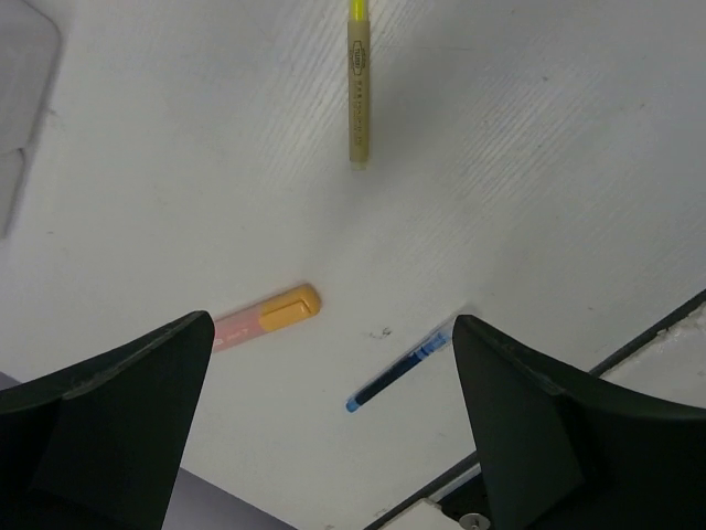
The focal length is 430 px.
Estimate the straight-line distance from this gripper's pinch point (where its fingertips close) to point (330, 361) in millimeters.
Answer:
216

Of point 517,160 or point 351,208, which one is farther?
point 351,208

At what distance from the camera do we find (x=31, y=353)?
411mm

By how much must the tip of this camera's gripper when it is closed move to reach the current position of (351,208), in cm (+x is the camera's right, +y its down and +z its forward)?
(0.7, -6.0, 14.1)

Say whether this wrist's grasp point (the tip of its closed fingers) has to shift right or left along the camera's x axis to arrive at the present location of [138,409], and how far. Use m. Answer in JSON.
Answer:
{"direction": "left", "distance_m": 0.043}

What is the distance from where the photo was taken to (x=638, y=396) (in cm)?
7.7

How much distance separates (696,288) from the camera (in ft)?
0.918

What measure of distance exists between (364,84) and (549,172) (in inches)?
4.86

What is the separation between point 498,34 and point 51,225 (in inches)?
13.57

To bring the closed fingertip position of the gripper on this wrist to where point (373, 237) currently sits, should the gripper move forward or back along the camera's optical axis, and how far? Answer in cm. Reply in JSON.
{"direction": "forward", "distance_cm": 14.9}

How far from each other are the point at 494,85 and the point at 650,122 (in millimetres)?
89

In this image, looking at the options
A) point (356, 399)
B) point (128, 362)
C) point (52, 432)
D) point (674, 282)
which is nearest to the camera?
point (52, 432)

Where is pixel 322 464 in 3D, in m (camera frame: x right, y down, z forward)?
(-0.025, 0.189, 0.422)

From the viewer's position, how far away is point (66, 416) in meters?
0.074

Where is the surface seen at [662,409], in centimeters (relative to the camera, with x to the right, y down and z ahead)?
(4.9, 2.1, 6.7)

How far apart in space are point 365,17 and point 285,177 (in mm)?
106

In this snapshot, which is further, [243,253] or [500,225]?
[243,253]

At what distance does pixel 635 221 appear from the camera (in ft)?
0.872

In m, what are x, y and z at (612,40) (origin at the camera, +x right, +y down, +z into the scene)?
(0.139, -0.122, 0.224)

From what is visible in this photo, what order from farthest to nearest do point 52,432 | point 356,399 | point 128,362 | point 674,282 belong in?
point 356,399
point 674,282
point 128,362
point 52,432

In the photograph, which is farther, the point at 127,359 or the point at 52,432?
the point at 127,359

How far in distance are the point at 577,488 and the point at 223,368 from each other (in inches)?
13.67

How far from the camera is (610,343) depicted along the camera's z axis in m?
0.309

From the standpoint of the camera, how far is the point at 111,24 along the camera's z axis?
0.849 ft

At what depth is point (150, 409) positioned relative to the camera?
10.5 centimetres

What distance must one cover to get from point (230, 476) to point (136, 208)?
11.77 inches

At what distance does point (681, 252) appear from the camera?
27.0 cm
